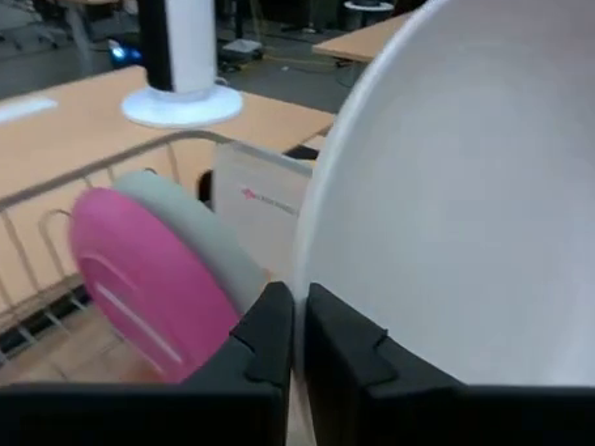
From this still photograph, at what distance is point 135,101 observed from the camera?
3.213 ft

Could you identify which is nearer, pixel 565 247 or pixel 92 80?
pixel 565 247

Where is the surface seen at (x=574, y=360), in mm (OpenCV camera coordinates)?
(107, 54, 174)

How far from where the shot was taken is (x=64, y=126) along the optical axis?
874mm

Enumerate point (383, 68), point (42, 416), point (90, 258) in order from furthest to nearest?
1. point (90, 258)
2. point (383, 68)
3. point (42, 416)

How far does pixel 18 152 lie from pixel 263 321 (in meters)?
0.873

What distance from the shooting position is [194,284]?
0.791ft

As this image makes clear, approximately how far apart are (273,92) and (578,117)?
3.508 m

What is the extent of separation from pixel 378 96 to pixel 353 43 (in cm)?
241.4

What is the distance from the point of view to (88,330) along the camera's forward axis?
40.4cm

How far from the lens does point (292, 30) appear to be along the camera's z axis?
491.5 centimetres

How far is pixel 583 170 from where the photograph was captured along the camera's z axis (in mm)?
166

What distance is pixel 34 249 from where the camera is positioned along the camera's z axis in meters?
0.508

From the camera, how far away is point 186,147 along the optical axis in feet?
2.659

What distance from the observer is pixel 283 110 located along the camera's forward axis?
1011 mm

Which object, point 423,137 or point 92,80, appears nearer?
point 423,137

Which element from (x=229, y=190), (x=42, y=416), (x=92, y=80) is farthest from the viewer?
(x=92, y=80)

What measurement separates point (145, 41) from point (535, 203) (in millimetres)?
970

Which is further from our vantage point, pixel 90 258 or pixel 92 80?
pixel 92 80

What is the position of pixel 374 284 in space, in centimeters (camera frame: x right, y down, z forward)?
(2.2, 1.8, 12.7)

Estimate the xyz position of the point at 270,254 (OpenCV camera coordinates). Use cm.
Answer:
(-2.8, 3.1, 41.2)

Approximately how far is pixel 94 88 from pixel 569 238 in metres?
1.193

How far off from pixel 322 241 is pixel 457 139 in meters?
0.059
